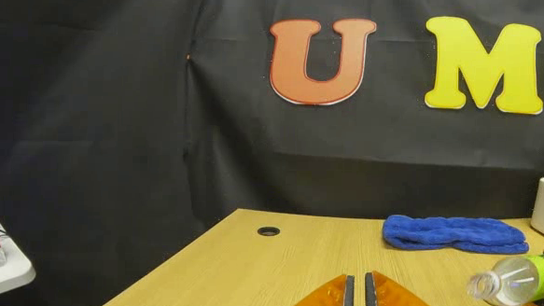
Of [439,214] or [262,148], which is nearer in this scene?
[439,214]

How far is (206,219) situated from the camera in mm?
904

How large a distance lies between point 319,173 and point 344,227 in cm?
17.1

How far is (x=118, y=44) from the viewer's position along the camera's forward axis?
0.691 m

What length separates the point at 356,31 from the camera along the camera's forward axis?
2.436ft

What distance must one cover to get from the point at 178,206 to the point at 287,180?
0.352 metres

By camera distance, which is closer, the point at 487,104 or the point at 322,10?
the point at 487,104

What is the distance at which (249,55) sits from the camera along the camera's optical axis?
84.4 cm

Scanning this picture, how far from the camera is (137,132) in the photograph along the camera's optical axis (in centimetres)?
76.7

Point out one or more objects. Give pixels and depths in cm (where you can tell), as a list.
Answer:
- blue towel (454, 234): 51.0 cm
- bench (198, 298): 38.3 cm
- water bottle (520, 279)

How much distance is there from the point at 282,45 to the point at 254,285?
0.710 m

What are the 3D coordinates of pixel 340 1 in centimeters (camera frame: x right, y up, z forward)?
(17.1, 51.2, 76.5)

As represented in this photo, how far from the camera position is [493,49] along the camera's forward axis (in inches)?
22.58

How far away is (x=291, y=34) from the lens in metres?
0.815

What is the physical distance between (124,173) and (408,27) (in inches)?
34.64

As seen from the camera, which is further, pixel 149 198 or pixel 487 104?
pixel 149 198

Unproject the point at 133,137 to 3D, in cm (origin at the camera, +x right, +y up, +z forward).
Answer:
(-38.5, 4.6, 76.0)

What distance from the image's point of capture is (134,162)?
0.764m
